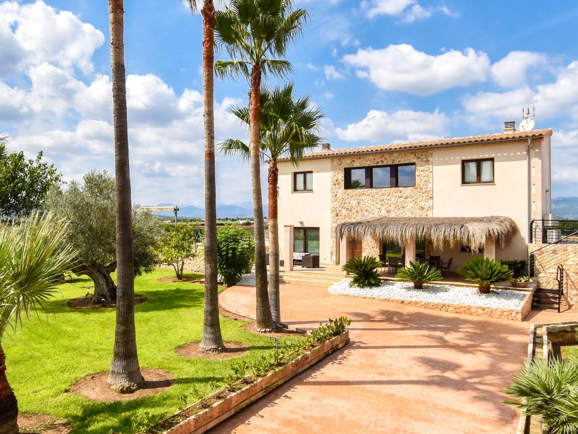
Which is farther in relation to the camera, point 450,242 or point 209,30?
point 450,242

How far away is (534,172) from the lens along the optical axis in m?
20.3

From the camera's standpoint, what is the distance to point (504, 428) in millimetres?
6803

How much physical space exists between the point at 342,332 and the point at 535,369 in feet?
16.8

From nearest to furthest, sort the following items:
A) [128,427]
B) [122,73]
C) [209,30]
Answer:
[128,427] → [122,73] → [209,30]

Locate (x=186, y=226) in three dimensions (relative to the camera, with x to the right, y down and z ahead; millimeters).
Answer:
(-6104, 568, 23302)

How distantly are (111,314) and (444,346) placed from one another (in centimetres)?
1105

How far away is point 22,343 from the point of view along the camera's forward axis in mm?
10608

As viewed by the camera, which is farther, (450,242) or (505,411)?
(450,242)

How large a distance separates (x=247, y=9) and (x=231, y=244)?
12.3 metres

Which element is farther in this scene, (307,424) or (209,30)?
(209,30)

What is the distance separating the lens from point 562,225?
23.2m

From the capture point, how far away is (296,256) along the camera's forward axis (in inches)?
1002

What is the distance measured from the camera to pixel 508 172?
20892 mm

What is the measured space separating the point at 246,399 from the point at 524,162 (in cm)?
1872

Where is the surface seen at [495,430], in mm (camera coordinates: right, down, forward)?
(3180, 3341, 6710)

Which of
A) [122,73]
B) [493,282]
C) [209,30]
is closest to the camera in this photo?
[122,73]

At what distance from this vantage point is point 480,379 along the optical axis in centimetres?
893

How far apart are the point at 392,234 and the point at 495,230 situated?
4.49 meters

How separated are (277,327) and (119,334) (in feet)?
18.4

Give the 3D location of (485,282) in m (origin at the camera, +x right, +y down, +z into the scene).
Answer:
(7.73, 2.61, 17.01)

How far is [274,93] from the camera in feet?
41.8

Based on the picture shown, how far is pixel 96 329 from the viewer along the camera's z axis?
40.2 ft
